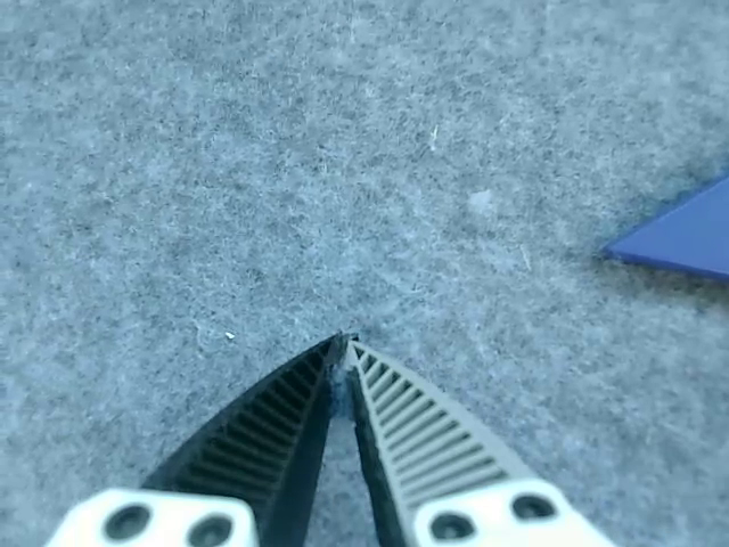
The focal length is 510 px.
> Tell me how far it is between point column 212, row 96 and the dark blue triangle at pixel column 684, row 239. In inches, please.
About 5.4 in.
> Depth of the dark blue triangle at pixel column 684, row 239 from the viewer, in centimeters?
About 12.2 cm.
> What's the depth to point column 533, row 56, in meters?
About 0.142 m.
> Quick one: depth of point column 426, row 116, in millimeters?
About 146 mm.
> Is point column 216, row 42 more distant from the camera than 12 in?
No.
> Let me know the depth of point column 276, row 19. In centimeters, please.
About 16.1 cm.
